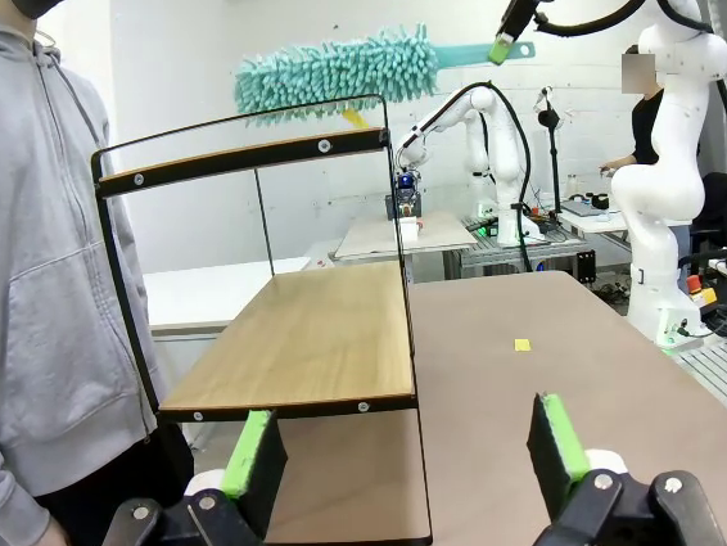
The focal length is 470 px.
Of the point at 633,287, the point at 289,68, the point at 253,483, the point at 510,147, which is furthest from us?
the point at 510,147

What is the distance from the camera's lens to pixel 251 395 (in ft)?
1.112

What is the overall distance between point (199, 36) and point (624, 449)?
3146mm

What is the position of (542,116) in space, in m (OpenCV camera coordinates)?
(0.930, -0.817, 2.214)

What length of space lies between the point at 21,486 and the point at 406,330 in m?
0.495

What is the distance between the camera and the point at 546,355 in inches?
26.43

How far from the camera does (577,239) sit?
6.566 feet

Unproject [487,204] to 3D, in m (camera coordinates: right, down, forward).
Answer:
(0.717, -0.395, 2.618)

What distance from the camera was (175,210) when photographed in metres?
2.283

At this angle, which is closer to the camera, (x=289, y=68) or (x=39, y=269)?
(x=39, y=269)

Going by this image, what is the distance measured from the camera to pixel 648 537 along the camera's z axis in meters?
0.079

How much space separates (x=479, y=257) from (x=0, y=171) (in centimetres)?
189.8

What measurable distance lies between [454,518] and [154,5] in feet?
8.587

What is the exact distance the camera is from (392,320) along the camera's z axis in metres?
0.455

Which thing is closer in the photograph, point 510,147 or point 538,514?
point 538,514

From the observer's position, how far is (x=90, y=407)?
0.491m

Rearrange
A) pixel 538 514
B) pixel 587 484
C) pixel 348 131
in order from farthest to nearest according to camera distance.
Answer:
pixel 538 514, pixel 348 131, pixel 587 484

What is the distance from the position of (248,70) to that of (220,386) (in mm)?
441

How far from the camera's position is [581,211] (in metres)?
2.279

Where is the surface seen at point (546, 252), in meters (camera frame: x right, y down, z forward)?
(0.833, -0.094, 2.013)

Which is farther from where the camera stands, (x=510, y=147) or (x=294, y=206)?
(x=294, y=206)

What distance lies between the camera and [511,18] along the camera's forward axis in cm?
51.0

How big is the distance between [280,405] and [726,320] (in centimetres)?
112.6
